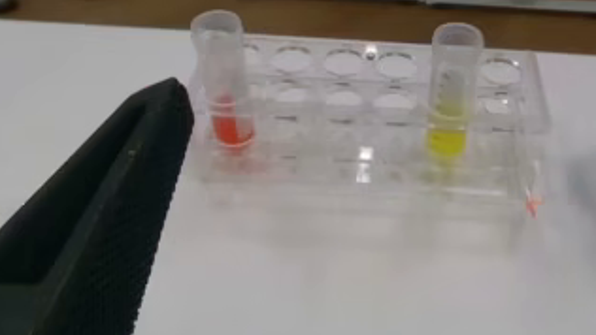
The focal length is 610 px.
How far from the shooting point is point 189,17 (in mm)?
1846

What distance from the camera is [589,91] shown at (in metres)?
0.49

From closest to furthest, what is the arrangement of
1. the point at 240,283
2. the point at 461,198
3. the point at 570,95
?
the point at 240,283, the point at 461,198, the point at 570,95

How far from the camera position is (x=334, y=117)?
415mm

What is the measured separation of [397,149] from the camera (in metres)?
0.41

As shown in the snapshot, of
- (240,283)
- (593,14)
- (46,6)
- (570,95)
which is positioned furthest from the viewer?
(46,6)

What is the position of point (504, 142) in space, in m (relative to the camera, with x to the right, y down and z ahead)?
(0.135, -0.016, 0.387)

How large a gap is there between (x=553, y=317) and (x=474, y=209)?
0.299 ft

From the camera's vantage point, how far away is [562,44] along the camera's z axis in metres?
1.67

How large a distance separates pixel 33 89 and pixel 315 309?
12.37 inches

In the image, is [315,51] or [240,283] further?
[315,51]

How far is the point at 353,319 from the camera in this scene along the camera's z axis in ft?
1.23

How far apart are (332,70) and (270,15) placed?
1463mm

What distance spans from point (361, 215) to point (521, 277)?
11.4cm

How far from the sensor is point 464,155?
408mm

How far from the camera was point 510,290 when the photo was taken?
377 mm

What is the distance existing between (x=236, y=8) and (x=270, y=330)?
5.284 feet

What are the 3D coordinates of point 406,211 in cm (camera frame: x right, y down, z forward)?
(7.6, 3.1, 42.4)

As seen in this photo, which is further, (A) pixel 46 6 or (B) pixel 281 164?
(A) pixel 46 6

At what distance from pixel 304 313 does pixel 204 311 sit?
0.06 meters

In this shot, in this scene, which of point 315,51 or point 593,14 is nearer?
point 315,51

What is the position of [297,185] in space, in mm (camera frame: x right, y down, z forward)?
(1, 12, 444)

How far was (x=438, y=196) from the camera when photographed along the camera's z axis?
42.7 cm
